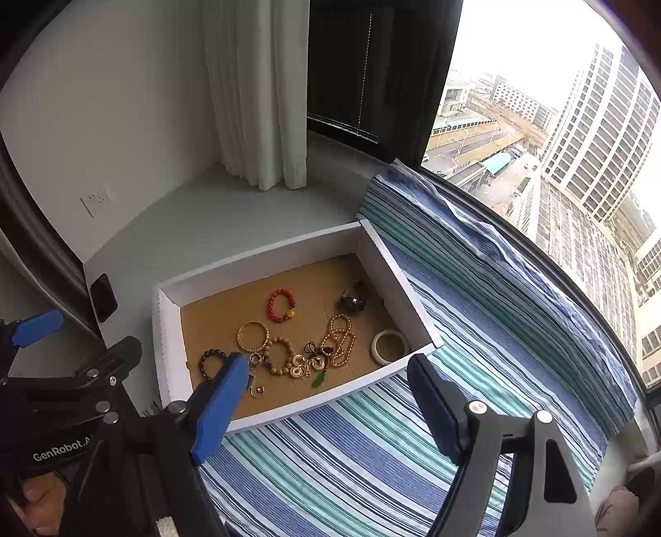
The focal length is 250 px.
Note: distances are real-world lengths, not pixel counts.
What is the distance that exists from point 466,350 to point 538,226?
1.294ft

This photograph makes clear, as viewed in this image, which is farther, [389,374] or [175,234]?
[175,234]

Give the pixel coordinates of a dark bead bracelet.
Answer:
[209, 363]

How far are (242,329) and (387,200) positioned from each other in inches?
17.94

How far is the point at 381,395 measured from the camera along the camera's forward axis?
1.452ft

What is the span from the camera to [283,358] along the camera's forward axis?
1.531 ft

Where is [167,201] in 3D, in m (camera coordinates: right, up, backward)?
(-0.548, 0.283, -0.710)

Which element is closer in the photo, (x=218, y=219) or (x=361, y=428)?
(x=361, y=428)

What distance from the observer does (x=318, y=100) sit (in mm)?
677

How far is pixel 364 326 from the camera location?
20.15 inches

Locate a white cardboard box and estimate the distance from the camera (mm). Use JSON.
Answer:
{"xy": [169, 363], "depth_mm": 368}

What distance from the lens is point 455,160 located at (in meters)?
0.555

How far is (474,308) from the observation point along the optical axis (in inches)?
21.50

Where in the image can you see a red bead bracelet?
(281,304)

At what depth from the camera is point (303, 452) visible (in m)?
0.379

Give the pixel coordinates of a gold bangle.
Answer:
(252, 336)

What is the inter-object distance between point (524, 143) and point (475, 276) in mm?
369

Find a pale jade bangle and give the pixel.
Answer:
(390, 346)

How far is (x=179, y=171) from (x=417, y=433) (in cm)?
102.6

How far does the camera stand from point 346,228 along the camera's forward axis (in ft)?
1.719

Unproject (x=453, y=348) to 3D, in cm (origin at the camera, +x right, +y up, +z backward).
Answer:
(27.5, -14.1, -49.3)

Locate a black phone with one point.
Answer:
(103, 297)
